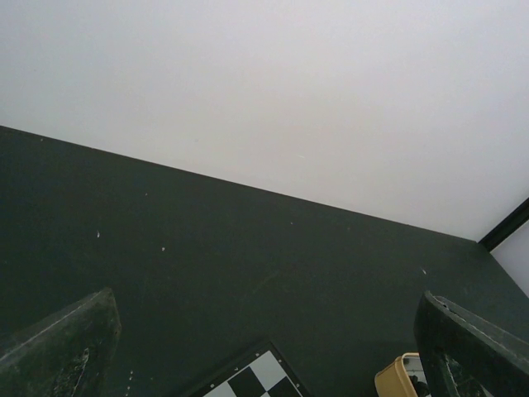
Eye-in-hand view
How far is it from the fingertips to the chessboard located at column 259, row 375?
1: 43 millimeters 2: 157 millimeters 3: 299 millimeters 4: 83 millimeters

3

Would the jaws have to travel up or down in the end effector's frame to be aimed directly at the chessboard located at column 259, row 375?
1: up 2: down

2

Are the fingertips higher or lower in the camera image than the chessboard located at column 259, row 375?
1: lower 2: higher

2

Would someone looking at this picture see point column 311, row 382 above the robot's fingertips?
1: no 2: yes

1

